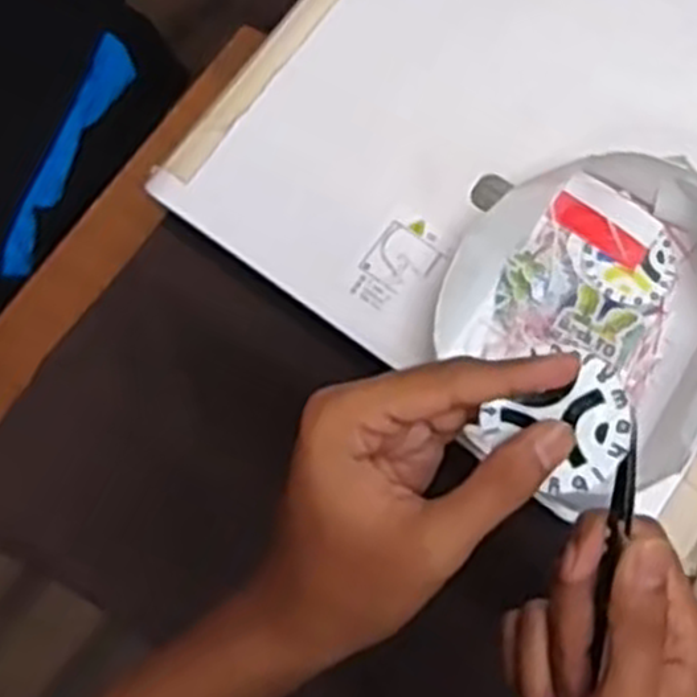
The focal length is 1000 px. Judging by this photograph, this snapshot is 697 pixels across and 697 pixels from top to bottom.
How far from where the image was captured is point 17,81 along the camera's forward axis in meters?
1.333

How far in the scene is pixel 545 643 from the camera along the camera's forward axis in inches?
16.24

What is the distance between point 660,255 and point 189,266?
0.348 metres

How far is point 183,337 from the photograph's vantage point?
30.43 inches

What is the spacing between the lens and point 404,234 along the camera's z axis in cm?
61.2

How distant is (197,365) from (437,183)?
0.837 feet

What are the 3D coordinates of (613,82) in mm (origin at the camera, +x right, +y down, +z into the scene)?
(169, -169, 614)

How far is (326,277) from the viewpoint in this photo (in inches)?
24.27

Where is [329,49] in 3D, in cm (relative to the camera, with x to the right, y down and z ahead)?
(-1.3, -19.4, 64.2)

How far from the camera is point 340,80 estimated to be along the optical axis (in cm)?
63.7

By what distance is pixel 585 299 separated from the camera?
57.6 centimetres

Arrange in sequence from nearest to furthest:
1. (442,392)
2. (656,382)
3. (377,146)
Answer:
1. (442,392)
2. (656,382)
3. (377,146)

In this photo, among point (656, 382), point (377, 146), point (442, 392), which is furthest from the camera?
point (377, 146)

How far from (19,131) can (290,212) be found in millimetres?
869

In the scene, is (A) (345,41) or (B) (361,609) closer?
(B) (361,609)

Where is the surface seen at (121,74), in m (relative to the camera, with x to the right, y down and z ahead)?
(-0.241, -0.292, 1.076)

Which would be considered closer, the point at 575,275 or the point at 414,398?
the point at 414,398

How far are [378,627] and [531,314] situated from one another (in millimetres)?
253

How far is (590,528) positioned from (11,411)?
52.8 cm

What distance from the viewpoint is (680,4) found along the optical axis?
0.613 meters

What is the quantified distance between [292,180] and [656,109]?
236 mm

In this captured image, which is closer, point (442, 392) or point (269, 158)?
point (442, 392)

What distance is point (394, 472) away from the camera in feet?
1.351
